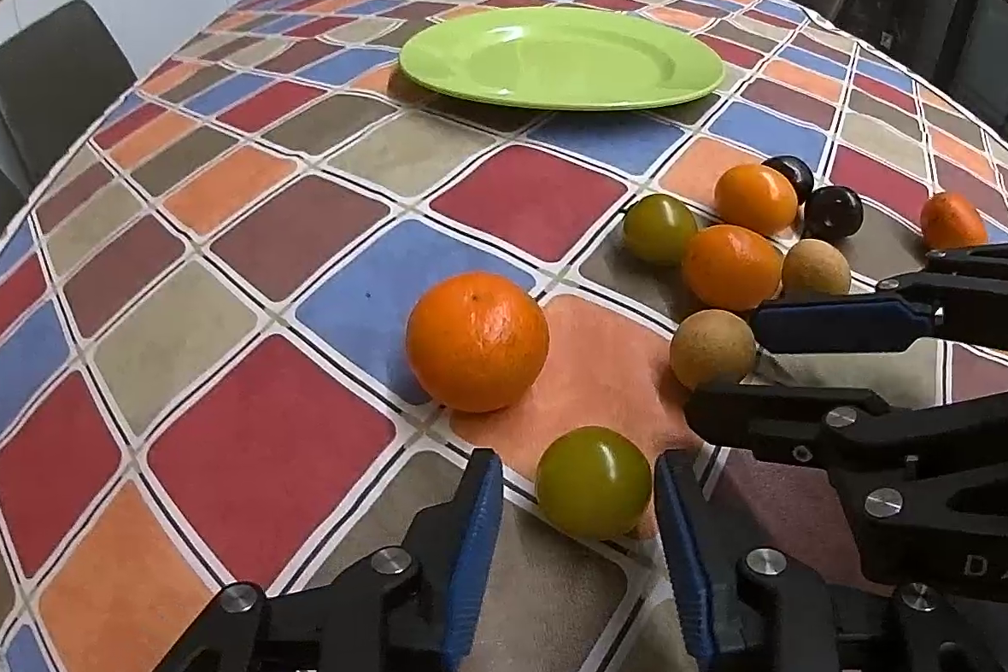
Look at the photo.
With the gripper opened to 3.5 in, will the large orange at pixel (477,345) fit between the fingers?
Yes
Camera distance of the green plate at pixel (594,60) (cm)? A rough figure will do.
34 cm
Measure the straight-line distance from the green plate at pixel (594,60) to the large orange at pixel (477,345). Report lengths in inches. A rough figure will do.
11 in
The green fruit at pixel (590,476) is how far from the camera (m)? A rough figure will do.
0.12 m
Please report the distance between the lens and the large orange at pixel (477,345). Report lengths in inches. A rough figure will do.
5 in
